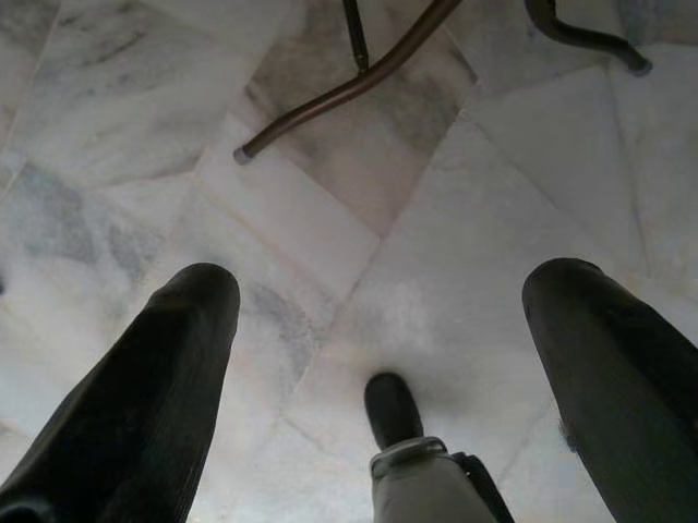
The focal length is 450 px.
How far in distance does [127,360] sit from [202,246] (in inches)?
23.71

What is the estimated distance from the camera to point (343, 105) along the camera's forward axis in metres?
0.647

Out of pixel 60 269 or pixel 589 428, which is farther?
pixel 60 269

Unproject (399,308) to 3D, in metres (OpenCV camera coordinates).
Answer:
(0.065, 0.066, 0.625)

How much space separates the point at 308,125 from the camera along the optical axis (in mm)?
645

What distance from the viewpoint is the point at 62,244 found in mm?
646

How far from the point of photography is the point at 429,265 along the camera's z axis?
629 mm

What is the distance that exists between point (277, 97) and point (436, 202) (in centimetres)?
27.8

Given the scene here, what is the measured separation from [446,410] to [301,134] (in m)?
0.442

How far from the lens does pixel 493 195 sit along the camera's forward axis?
636 mm

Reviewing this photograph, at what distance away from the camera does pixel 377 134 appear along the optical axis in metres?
0.643

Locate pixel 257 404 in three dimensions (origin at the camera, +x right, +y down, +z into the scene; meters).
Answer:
(-0.133, 0.200, 0.622)

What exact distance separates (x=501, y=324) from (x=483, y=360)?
2.20 inches

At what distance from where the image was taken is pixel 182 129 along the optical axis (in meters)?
0.653

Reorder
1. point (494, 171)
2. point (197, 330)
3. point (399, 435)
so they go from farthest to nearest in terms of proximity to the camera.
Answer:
point (494, 171), point (399, 435), point (197, 330)

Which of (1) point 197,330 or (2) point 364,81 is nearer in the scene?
(1) point 197,330

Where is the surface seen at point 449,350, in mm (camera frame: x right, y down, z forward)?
(135, 124, 620)

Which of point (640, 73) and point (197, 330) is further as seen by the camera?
point (640, 73)

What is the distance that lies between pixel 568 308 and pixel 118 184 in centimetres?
69.5

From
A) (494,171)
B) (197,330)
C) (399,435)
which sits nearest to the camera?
(197,330)

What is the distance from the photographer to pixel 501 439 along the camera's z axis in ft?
2.006

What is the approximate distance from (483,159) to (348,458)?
0.463m

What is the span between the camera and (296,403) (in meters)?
0.620
